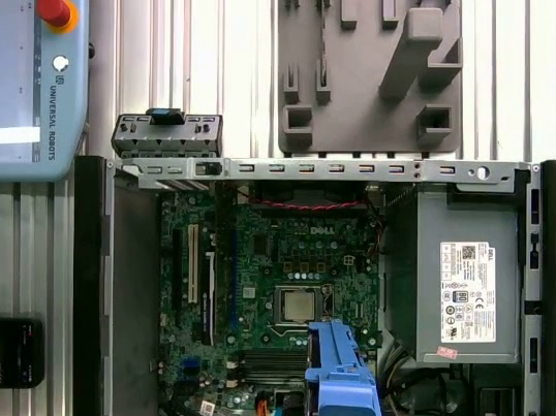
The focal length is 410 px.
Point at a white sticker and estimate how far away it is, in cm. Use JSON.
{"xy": [469, 290], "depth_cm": 31.4}
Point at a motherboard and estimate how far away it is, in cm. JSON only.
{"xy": [284, 280], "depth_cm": 45.4}
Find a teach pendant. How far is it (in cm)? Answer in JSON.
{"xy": [25, 84], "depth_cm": 43.9}
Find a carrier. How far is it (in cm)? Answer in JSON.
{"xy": [344, 387], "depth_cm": 13.0}
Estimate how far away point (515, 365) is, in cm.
32.8
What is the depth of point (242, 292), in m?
0.455
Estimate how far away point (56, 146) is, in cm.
43.1
